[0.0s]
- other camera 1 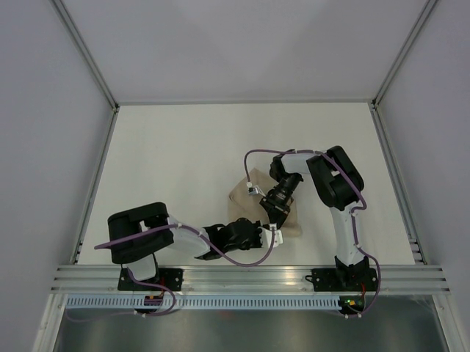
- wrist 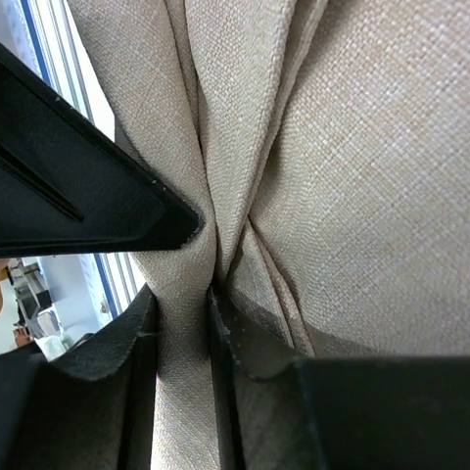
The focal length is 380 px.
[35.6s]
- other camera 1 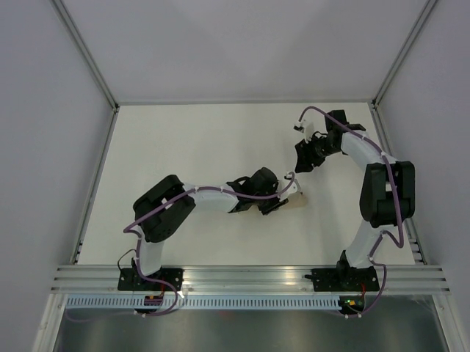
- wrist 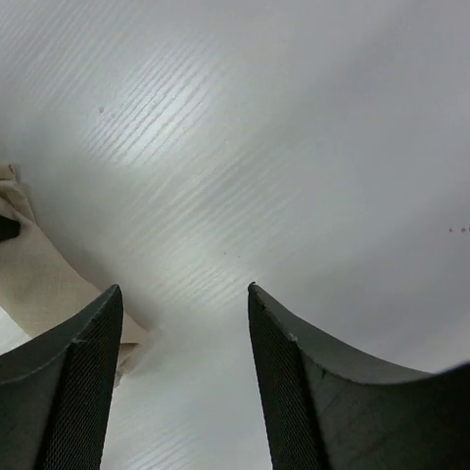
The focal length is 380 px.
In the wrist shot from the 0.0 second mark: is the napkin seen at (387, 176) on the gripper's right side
Yes
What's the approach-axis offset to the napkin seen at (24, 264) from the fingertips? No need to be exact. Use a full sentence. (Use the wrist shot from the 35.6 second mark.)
The along-axis distance from the fingertips to the napkin seen at (24, 264) works out to 6 centimeters.
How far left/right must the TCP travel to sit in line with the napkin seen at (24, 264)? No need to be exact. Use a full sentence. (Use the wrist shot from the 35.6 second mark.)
Compared with the fingertips, the napkin seen at (24, 264) sits off to the side by 10 centimeters left.
